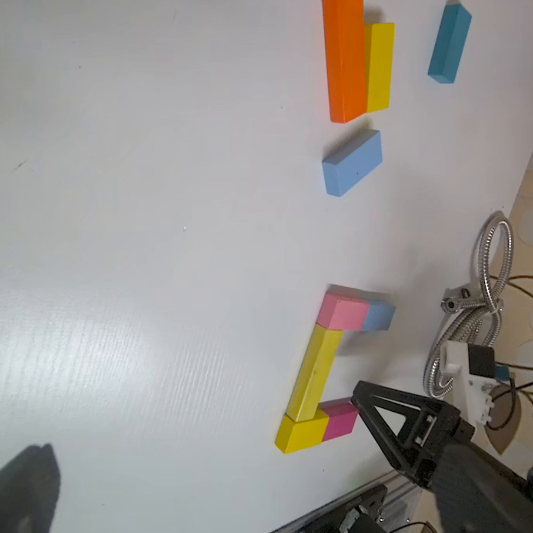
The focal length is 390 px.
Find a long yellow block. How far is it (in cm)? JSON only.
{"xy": [325, 339], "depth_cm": 36.7}
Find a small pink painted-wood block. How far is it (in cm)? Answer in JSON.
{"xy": [345, 310], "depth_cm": 37.2}
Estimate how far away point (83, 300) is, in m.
0.219
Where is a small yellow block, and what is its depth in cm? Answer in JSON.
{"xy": [302, 435], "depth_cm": 38.3}
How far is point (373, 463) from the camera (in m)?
0.558
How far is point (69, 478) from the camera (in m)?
0.243
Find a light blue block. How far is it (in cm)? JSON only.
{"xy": [356, 158], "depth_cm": 32.1}
